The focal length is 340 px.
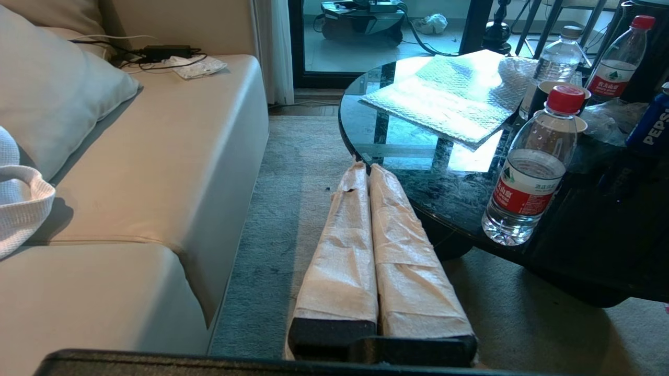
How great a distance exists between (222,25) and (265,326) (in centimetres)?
88.8

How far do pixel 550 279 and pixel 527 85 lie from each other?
1.748 feet

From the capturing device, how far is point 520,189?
40.9 centimetres

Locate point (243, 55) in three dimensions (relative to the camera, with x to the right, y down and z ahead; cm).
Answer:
(-28.9, -44.8, 107.7)

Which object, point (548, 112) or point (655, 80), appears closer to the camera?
point (548, 112)

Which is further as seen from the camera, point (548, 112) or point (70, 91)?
point (70, 91)

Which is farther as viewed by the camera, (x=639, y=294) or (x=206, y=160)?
(x=206, y=160)

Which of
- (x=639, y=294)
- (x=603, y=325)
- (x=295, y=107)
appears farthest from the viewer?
(x=295, y=107)

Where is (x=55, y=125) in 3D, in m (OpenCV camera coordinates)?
(-0.483, -0.120, 0.581)

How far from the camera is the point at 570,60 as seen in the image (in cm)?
65.9

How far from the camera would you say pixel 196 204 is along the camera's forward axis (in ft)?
1.854

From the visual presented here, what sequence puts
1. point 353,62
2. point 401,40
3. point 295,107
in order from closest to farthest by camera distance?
point 295,107, point 353,62, point 401,40

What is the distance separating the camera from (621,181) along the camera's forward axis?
0.595 m

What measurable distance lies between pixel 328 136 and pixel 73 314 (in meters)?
1.266

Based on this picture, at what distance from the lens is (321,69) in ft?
6.764

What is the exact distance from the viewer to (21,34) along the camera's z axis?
0.628 metres

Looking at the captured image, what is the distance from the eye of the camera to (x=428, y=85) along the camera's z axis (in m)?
0.906

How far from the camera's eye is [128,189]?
0.566m

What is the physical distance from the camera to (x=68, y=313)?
39.5 centimetres

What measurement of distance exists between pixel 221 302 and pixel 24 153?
16.33 inches

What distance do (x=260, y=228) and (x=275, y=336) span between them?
37.5 centimetres

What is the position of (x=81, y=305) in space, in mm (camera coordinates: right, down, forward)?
(-303, 133, 403)

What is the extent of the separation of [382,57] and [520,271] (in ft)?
5.742
